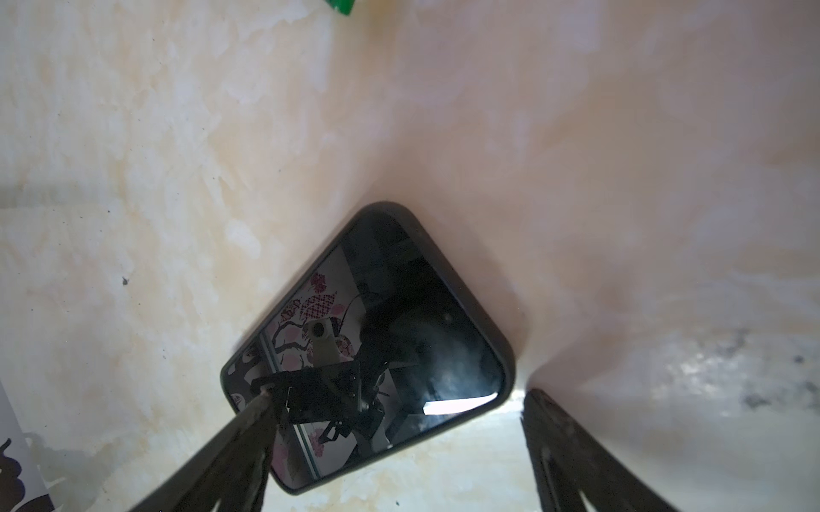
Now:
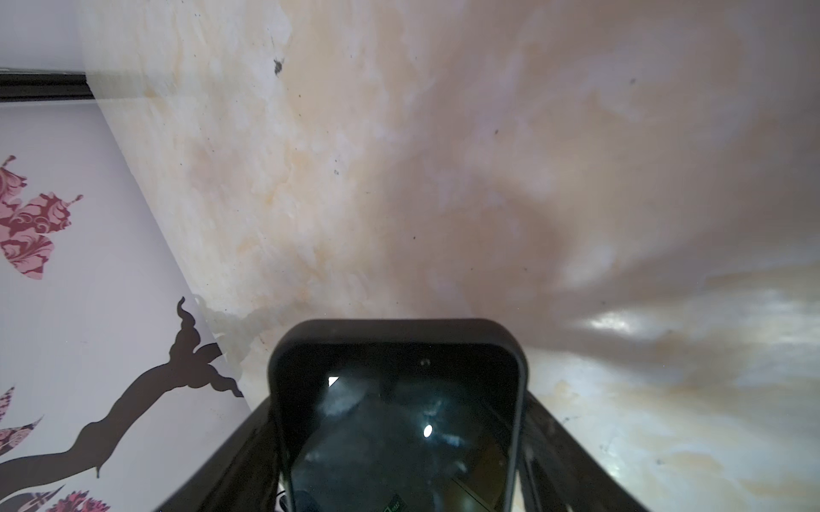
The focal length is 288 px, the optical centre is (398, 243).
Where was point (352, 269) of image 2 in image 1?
[178, 425]
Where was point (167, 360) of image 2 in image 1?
out of view
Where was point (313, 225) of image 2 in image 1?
[149, 388]
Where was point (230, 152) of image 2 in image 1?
[84, 318]
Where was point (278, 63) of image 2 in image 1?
[124, 279]
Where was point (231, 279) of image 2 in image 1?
[75, 422]
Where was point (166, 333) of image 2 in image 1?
out of view
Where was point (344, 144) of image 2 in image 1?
[167, 341]
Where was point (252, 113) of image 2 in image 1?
[104, 299]
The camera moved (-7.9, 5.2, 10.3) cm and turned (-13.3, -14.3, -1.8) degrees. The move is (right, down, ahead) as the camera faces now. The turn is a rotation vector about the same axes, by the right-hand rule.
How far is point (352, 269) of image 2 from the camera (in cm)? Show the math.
In image 1: (178, 425)
Lens distortion: small, but non-square pixels can throw off triangulation
Depth by eye ≈ 16.8 cm
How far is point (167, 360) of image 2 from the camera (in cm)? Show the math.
In image 1: out of view, so can't triangulate
Depth by eye ≈ 55.8 cm
